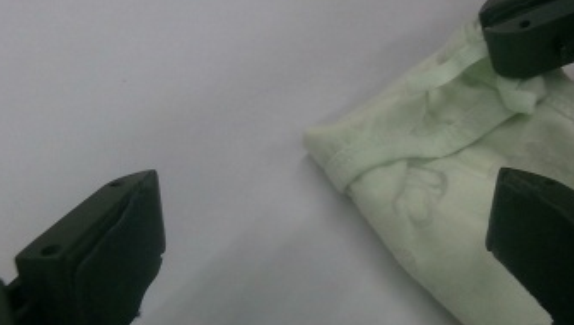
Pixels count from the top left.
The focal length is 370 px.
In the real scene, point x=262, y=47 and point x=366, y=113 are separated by 92 millimetres, point to point.
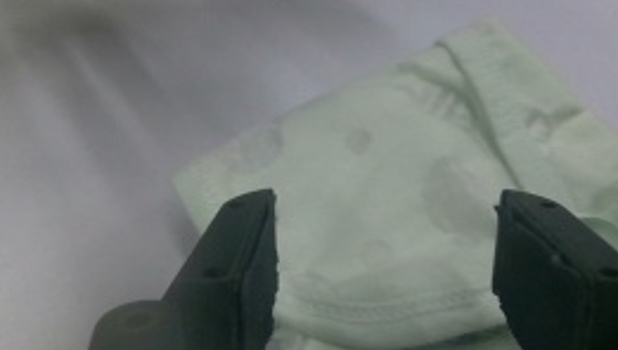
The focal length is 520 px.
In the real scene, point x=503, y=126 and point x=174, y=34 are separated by 158 millimetres, point to point.
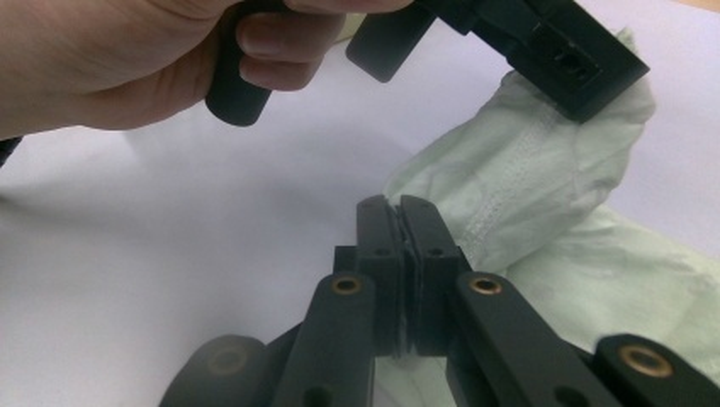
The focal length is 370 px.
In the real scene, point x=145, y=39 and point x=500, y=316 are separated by 113 millimetres, point to point.
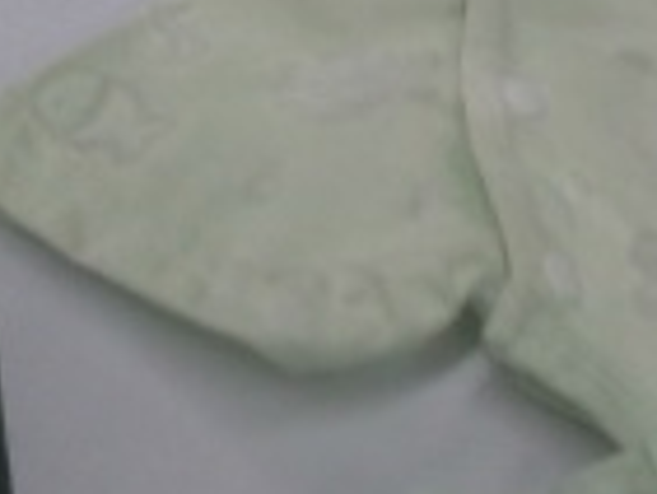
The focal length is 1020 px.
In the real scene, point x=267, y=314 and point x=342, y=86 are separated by 58 millimetres, point to point.
